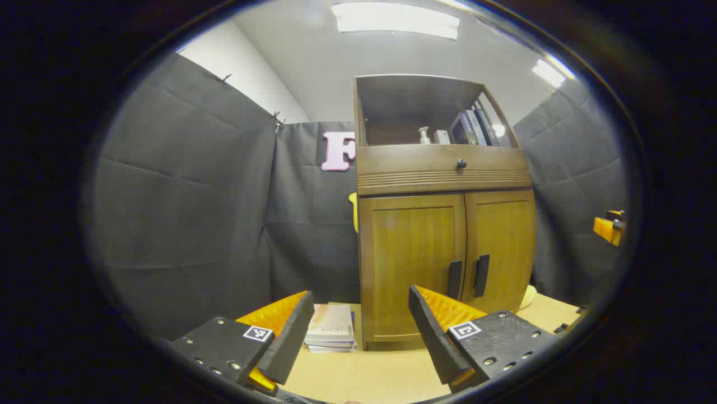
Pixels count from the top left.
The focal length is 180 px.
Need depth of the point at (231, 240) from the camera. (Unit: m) About 0.686 m.
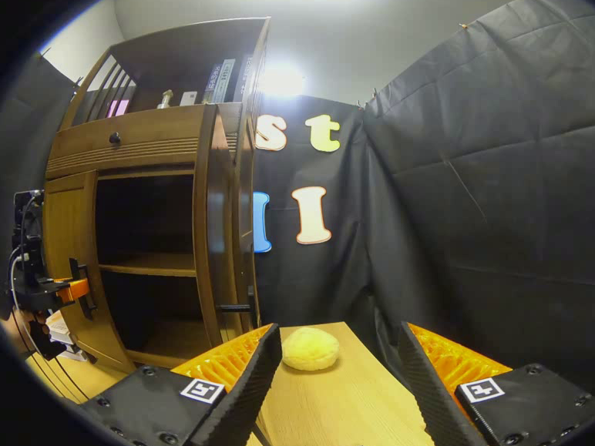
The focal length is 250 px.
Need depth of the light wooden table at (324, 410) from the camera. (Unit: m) About 0.417 m.
